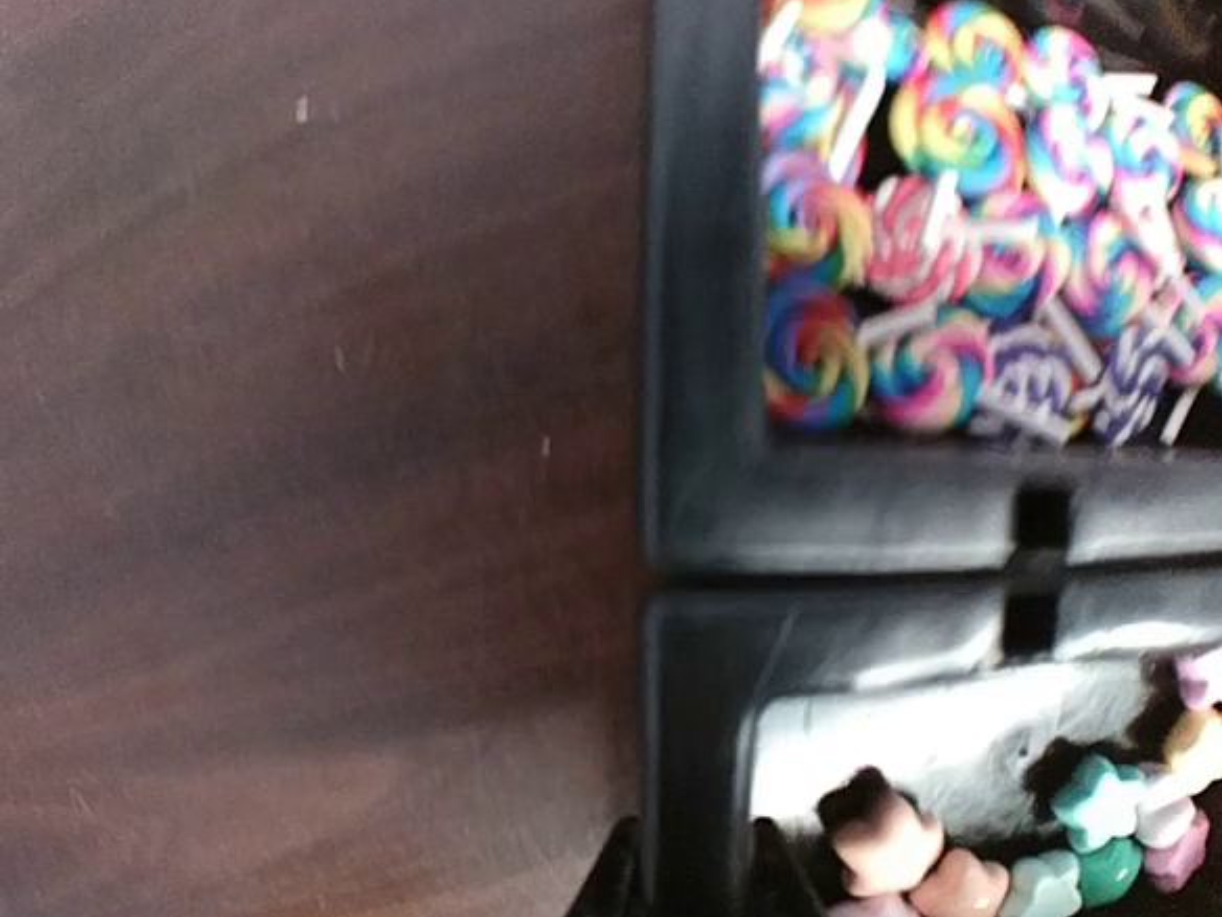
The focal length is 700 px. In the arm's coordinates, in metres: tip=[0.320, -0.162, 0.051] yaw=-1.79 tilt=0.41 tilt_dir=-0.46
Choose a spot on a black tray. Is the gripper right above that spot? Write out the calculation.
Black tray: pixel (741, 499)
Spot straight below the gripper: (694, 848)
Offset right in the picture ≈ -0.001 m
Offset up in the picture ≈ 0.053 m
Picture right, in the arm's axes = (cos(yaw), sin(yaw)) = (cos(-1.79), sin(-1.79)) = (-0.217, -0.976)
Picture up, in the arm's axes = (-sin(yaw), cos(yaw)) = (0.976, -0.217)
Move = offset right * picture right + offset up * picture up = -0.001 * (-0.217, -0.976) + 0.053 * (0.976, -0.217) = (0.052, -0.011) m
New position = tip + move = (0.320, -0.162) + (0.052, -0.011) = (0.372, -0.173) m
Length of the move = sqrt(0.052^2 + (-0.011)^2) = 0.053 m
Lined up (within 0.02 m)? 0.053 >= 0.02, so no
